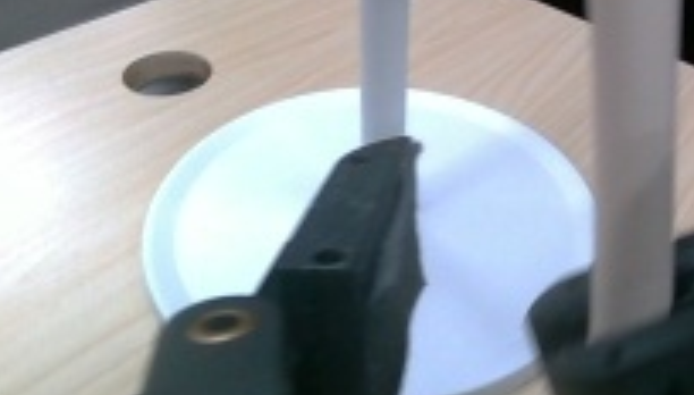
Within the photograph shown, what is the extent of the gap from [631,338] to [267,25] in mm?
422

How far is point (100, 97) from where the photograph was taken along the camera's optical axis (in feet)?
1.454

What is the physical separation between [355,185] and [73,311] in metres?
0.266

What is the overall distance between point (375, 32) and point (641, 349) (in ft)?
0.613

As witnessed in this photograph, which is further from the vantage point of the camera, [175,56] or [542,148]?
[175,56]

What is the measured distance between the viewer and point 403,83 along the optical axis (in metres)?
0.300

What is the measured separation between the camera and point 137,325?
1.060ft

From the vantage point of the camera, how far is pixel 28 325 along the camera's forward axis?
325 mm

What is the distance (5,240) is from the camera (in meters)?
0.361

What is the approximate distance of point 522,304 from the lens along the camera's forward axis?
308 mm

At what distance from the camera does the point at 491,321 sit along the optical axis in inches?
11.90

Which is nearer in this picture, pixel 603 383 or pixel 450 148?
pixel 603 383

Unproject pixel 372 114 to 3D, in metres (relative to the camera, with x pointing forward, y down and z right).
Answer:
(0.305, -0.034, 0.011)

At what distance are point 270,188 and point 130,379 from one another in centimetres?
10.6

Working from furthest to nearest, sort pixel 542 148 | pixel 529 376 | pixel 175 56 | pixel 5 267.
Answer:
1. pixel 175 56
2. pixel 542 148
3. pixel 5 267
4. pixel 529 376

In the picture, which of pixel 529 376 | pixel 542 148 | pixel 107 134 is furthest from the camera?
pixel 107 134

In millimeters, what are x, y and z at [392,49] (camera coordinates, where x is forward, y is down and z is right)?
(285, -57, 18)

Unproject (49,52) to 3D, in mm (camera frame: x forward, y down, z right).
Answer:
(480, -88, -174)

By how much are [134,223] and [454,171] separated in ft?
0.498

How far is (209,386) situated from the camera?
0.065 m

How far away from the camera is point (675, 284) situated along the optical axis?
0.136 metres

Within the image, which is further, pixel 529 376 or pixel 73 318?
pixel 73 318

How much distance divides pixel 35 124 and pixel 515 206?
0.841ft
